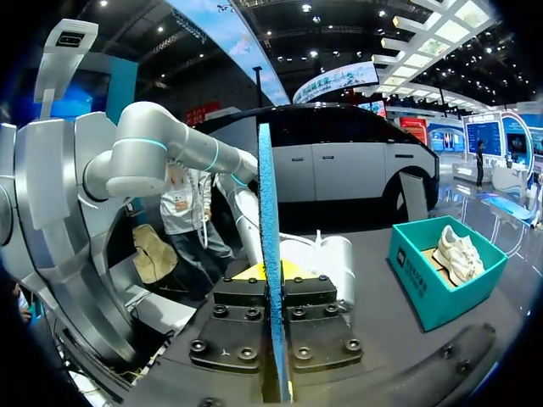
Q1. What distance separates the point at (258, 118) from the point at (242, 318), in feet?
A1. 9.1 ft

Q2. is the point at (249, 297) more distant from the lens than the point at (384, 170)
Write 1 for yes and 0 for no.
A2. 0

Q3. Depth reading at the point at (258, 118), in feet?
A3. 8.3 ft

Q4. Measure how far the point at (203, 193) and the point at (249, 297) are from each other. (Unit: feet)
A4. 4.4 ft

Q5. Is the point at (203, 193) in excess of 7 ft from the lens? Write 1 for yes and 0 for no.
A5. 0

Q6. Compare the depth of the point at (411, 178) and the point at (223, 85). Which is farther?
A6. The point at (223, 85)

